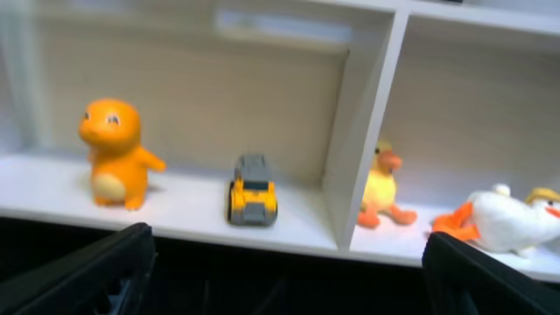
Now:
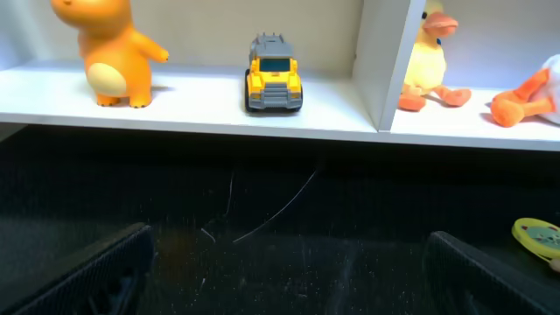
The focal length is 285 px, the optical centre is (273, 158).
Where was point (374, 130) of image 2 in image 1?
[335, 247]
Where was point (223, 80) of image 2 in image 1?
[210, 184]
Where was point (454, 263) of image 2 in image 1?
on the gripper
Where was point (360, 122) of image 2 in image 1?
[324, 238]
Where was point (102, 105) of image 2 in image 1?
[98, 205]
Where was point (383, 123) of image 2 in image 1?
[344, 241]
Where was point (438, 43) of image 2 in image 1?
[390, 171]
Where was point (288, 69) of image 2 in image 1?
[266, 191]
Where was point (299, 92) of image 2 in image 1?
[275, 210]
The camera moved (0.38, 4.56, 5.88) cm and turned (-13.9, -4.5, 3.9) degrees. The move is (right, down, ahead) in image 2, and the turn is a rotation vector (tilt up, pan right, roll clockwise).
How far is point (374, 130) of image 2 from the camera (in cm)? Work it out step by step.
Same point in image 1: (335, 247)
Lens distortion: small
Without the rotation = (335, 247) rotated by (13.9, 4.5, -3.9) degrees = (359, 171)
Parallax in y = 171 - 130 = 41 px
Pixels from centre = 171 - 158 = 13 px
Depth = (focal length * move down - pixels from centre * move ahead) / parallax = (285 * 4.56 - 13 * 5.88) / 41 = (1299.6 - 76.44) / 41 = 1223.16 / 41 = 29.8 cm
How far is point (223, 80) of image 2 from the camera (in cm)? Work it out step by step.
Same point in image 1: (210, 184)
Lens distortion: small
Without the rotation = (210, 184) rotated by (13.9, 4.5, -3.9) degrees = (232, 118)
Parallax in y = 118 - 80 = 38 px
Pixels from centre = 118 - 158 = -40 px
Depth = (focal length * move down - pixels from centre * move ahead) / parallax = (285 * 4.56 - (-40) * 5.88) / 38 = (1299.6 - (-235.2)) / 38 = 1534.8 / 38 = 40.4 cm
